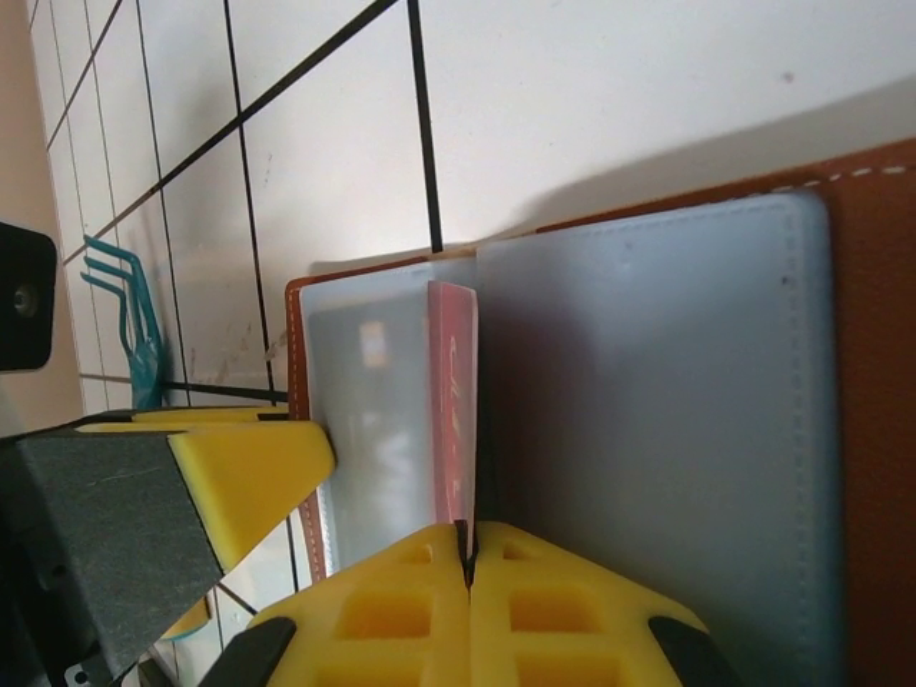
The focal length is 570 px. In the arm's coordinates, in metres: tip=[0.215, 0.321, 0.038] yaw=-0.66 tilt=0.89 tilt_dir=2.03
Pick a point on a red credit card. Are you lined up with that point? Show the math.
Red credit card: pixel (454, 401)
Where the gripper would land if lowered vertically: (536, 528)
Offset right in the image ≈ -0.008 m
Offset up in the image ≈ 0.024 m
Image right, in the arm's axes = (cos(yaw), sin(yaw)) = (cos(-0.66), sin(-0.66)) = (0.790, -0.613)
Image up, in the arm's axes = (-sin(yaw), cos(yaw)) = (0.613, 0.790)
Move = offset right × image right + offset up × image up = -0.008 × (0.790, -0.613) + 0.024 × (0.613, 0.790) = (0.008, 0.024) m
New position = tip + move = (0.215, 0.321) + (0.008, 0.024) = (0.223, 0.345) m
Length of the move = √(0.008² + 0.024²) = 0.025 m
Lined up (within 0.02 m)? 0.025 ≥ 0.02, so no
